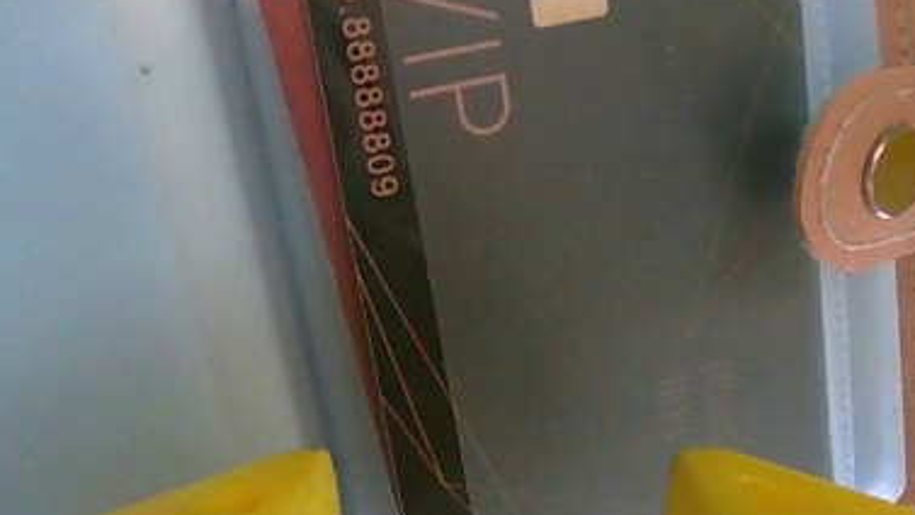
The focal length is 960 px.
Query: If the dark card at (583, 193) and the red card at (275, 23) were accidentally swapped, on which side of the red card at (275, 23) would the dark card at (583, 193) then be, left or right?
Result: left
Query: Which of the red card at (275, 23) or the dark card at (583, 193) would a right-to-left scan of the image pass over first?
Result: the dark card
